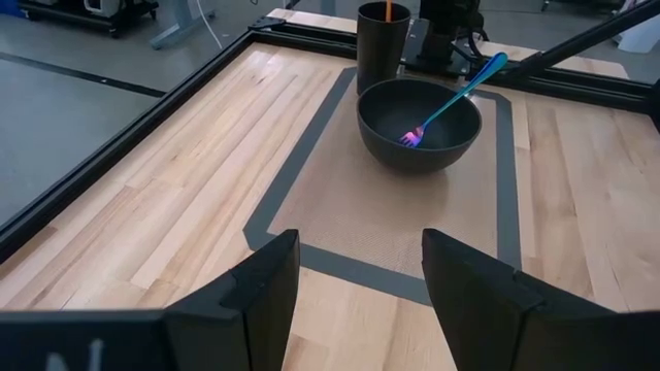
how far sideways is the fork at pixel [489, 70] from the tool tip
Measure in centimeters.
18 cm to the right

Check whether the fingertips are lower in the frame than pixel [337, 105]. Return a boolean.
true

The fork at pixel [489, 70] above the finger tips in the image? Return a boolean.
true

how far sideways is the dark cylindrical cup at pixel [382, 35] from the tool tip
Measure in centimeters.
6 cm to the right

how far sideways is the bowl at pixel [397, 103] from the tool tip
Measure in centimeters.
8 cm to the right

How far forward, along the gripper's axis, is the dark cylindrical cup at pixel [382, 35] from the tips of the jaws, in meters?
about 0.41 m

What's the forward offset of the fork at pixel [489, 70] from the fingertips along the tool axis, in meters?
about 0.34 m

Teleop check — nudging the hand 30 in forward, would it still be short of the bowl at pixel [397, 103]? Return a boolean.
false

